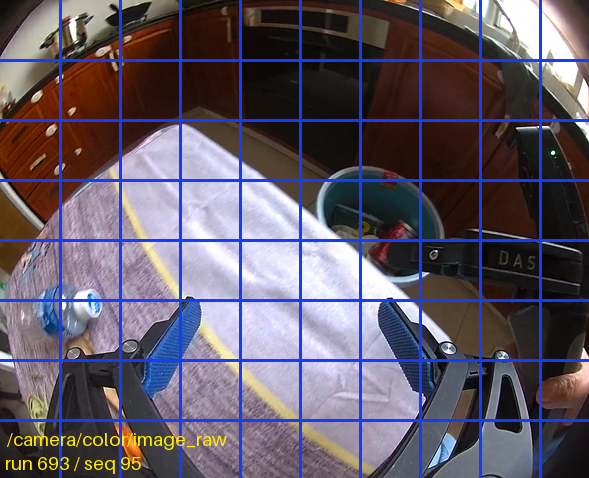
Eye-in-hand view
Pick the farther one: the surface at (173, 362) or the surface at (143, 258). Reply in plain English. It would be the surface at (143, 258).
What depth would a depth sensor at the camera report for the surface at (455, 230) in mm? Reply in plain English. That's 587 millimetres.
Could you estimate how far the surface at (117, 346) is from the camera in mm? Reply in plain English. Approximately 175 millimetres.
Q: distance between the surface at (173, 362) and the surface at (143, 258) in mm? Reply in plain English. approx 201 millimetres
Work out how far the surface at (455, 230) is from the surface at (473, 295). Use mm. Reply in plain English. Estimated: 371 millimetres.
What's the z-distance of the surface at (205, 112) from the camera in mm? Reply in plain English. I'd estimate 1198 millimetres.
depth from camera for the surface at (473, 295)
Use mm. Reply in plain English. Depth: 691 millimetres.
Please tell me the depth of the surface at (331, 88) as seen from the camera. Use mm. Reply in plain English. The camera is 587 millimetres from the surface at (331, 88).
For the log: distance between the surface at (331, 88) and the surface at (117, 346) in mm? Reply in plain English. Around 789 millimetres.
